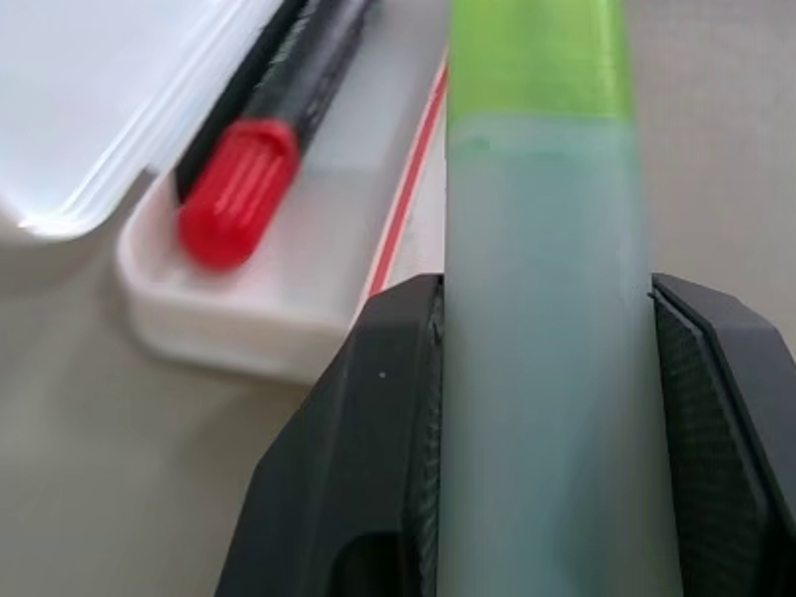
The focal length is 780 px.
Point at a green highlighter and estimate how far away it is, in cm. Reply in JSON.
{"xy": [557, 556], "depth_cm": 7.5}
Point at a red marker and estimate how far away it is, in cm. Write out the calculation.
Location: (234, 202)
Edge pixels: (257, 88), (319, 122)
Apparent span = sqrt((319 - 257)**2 + (122 - 88)**2) = 71 px
Actual span ~ 1.6 cm
Distance = focal length * actual span / apparent span = 780 * 1.6 / 71 = 17.6 cm
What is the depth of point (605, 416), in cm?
8.1
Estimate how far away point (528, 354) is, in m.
0.09
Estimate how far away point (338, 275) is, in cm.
16.9
